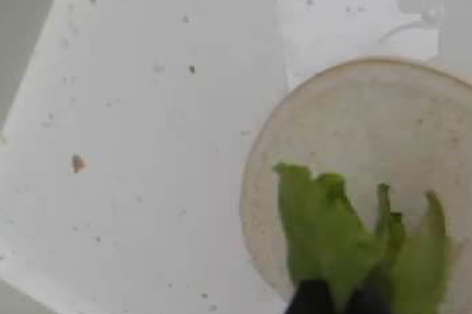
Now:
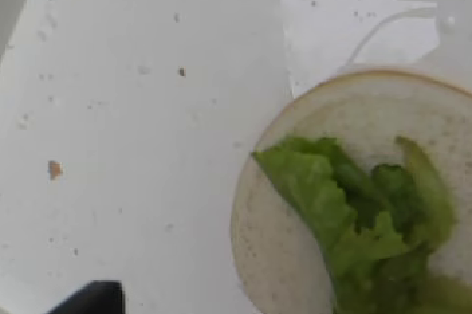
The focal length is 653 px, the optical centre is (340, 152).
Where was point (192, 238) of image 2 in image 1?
[205, 222]
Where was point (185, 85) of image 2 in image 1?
[195, 81]
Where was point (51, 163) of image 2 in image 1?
[74, 157]
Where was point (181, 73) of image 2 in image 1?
[191, 70]
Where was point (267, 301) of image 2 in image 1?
[276, 274]
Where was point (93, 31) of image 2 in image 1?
[111, 35]
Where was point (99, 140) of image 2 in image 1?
[118, 134]
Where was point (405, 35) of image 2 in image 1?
[392, 27]
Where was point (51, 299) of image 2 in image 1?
[76, 286]
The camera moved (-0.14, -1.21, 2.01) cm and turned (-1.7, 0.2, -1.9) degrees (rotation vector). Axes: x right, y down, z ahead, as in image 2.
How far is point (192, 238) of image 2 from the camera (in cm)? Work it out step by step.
Same point in image 1: (205, 222)
Lens distortion: small
Without the rotation = (205, 222) rotated by (1.7, -0.2, 1.9) degrees = (201, 198)
Shift in y = 198 - 238 = -40 px
Pixels from centre = 198 - 152 = 46 px
Depth = (focal length * move down - pixels from centre * move ahead) / shift = (653 * (-1.21) - 46 * 2.01) / (-40) = (-790.13 - 92.46) / (-40) = -882.59 / (-40) = 22.1 cm
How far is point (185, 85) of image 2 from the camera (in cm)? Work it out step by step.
Same point in image 1: (195, 81)
Lens distortion: small
Without the rotation = (195, 81) rotated by (1.7, -0.2, 1.9) degrees = (195, 56)
Shift in y = 56 - 85 = -29 px
Pixels from centre = 56 - 152 = -96 px
Depth = (focal length * move down - pixels from centre * move ahead) / shift = (653 * (-1.21) - (-96) * 2.01) / (-29) = (-790.13 - (-192.96)) / (-29) = -597.17 / (-29) = 20.6 cm
